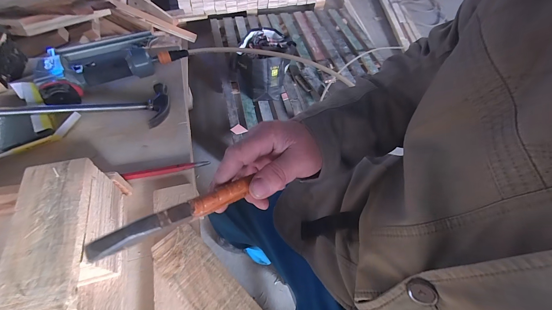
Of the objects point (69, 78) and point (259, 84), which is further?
point (259, 84)

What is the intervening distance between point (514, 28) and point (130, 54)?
0.57 metres

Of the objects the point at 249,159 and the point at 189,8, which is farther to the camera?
the point at 189,8

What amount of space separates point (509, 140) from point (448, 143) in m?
0.04

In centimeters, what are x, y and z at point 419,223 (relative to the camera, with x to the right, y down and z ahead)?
(11.7, 5.6, 20.0)

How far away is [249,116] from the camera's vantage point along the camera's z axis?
3.752 feet

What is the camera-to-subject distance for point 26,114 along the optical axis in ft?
1.37

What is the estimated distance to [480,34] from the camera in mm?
187

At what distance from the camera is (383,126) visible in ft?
0.99

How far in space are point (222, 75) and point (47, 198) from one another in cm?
115.2

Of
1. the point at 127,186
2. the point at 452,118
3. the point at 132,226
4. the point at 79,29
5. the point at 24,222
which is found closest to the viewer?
the point at 132,226

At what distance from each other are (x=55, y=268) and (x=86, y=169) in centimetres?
10.8

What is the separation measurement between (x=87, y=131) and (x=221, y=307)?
0.39 metres

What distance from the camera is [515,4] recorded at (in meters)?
0.17

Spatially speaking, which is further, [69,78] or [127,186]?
[69,78]

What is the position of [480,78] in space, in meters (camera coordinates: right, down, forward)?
(0.153, -0.057, 0.185)

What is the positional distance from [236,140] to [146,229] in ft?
2.95

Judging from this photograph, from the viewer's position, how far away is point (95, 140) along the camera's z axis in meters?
0.44

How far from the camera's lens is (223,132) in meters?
1.25

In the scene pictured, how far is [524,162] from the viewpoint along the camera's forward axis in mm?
158

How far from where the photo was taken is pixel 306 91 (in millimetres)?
1264

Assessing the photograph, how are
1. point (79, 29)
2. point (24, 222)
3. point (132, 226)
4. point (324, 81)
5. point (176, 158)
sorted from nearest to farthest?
point (132, 226) < point (24, 222) < point (176, 158) < point (79, 29) < point (324, 81)

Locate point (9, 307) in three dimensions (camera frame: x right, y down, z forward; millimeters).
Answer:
(-228, 131, 211)
